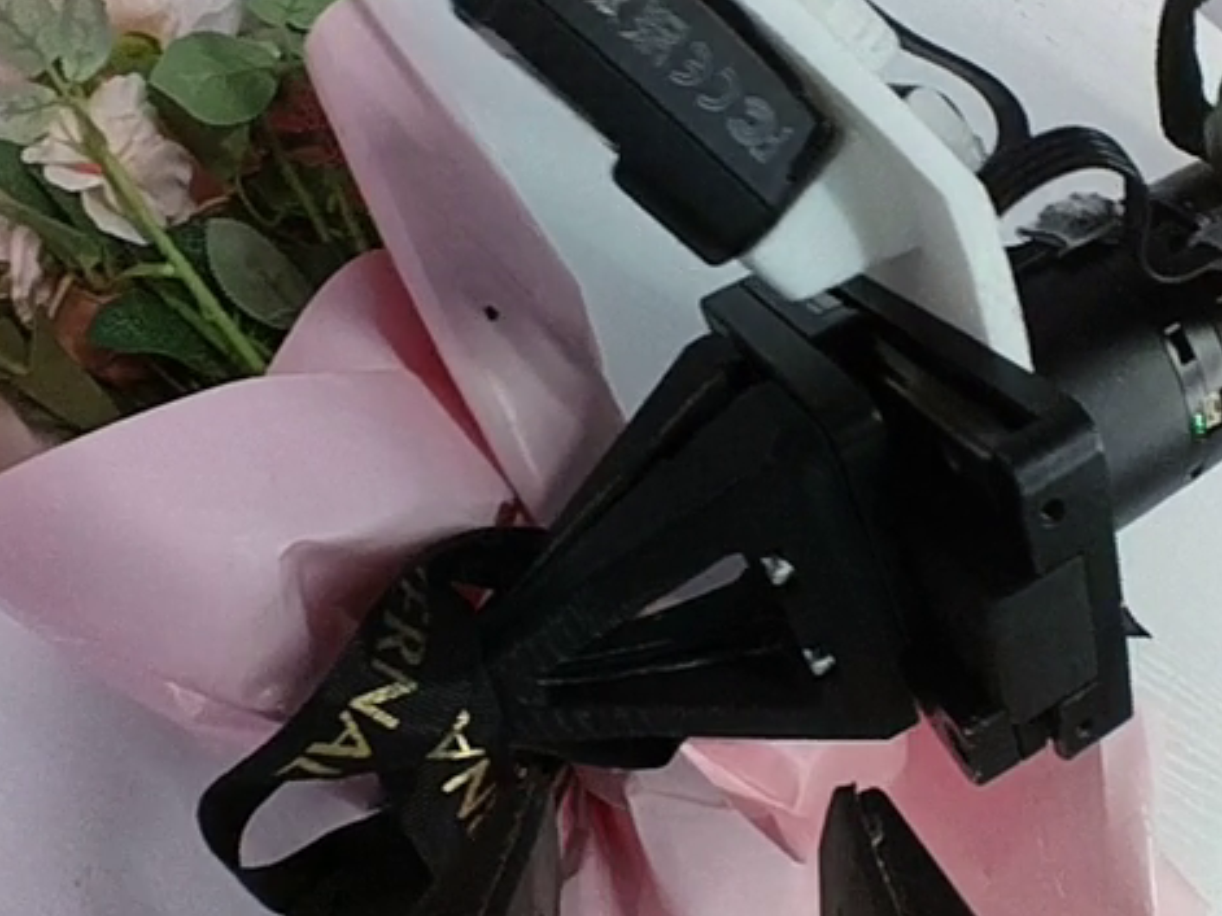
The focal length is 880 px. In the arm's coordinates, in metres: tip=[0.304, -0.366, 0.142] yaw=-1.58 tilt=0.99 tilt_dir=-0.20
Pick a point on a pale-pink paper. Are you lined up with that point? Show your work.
Pale-pink paper: at (201, 546)
Going straight down, the gripper lands at: (604, 825)
Offset right in the picture: about -0.074 m
Offset up in the picture: about 0.037 m
Picture right, in the arm's axes = (cos(yaw), sin(yaw)) = (cos(-1.58), sin(-1.58)) = (-0.009, -1.000)
Picture up, in the arm's axes = (-sin(yaw), cos(yaw)) = (1.000, -0.009)
Move = offset right * picture right + offset up * picture up = -0.074 * (-0.009, -1.000) + 0.037 * (1.000, -0.009) = (0.038, 0.074) m
Target = tip + move = (0.304, -0.366) + (0.038, 0.074) = (0.342, -0.292) m
Distance to move = sqrt(0.038^2 + 0.074^2) = 0.083 m
Lined up (within 0.02 m)? 0.083 >= 0.02, so no
